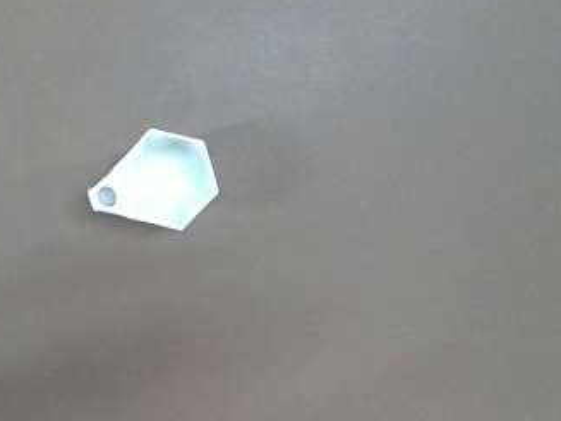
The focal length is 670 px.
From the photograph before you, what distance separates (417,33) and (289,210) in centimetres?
20.5

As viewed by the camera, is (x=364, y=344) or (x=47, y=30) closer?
(x=47, y=30)

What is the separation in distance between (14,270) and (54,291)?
0.145 feet

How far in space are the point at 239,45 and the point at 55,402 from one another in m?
0.401

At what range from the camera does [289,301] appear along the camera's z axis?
66.7 centimetres

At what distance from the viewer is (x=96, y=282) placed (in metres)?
0.643

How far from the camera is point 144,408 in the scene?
66.3 centimetres

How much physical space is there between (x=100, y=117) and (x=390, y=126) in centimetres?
27.9

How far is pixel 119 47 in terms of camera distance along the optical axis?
0.620m

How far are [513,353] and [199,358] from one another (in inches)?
12.51

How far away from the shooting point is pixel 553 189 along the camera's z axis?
68.2 cm

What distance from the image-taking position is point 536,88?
0.668 m

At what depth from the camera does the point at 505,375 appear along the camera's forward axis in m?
0.700

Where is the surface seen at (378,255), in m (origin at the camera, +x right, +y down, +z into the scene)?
(0.094, 0.044, 0.671)

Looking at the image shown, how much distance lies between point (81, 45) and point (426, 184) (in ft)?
1.172

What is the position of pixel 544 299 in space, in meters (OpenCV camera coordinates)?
(0.261, 0.090, 0.695)

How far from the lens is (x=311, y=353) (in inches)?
26.60

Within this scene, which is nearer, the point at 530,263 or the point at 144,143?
the point at 144,143

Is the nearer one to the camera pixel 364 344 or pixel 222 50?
pixel 222 50

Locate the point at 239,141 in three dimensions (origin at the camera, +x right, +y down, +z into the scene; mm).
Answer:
(-41, -66, 643)

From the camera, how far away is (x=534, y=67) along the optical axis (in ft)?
2.182
